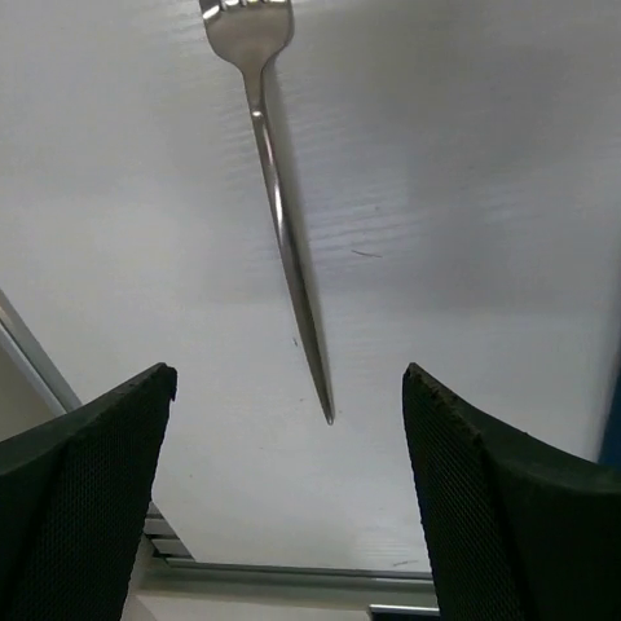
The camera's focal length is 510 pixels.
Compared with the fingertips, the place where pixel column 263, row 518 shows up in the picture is lower.
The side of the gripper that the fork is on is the left.
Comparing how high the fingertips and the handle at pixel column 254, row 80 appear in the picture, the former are lower.
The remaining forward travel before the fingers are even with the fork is 8cm.
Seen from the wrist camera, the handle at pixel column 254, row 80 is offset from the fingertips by 1cm left.
